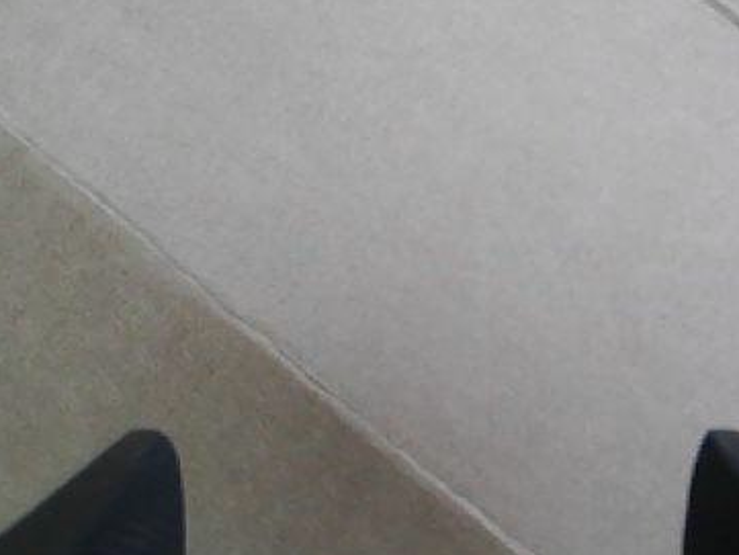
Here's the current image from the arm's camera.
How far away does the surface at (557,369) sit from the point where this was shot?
0.196 metres.
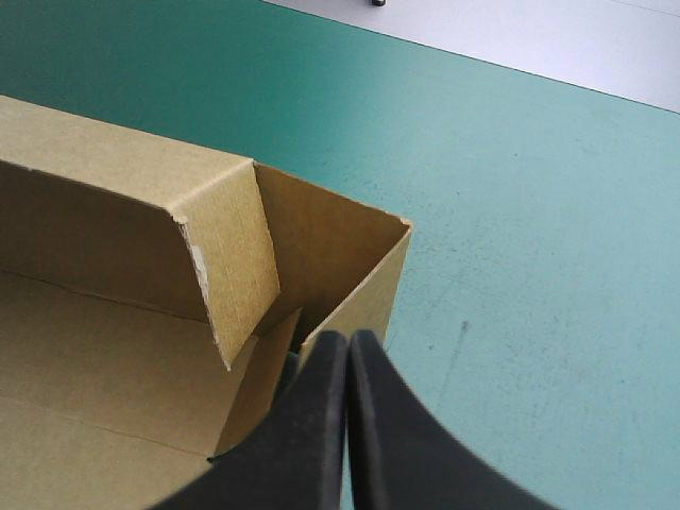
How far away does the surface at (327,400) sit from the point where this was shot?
0.088 metres.
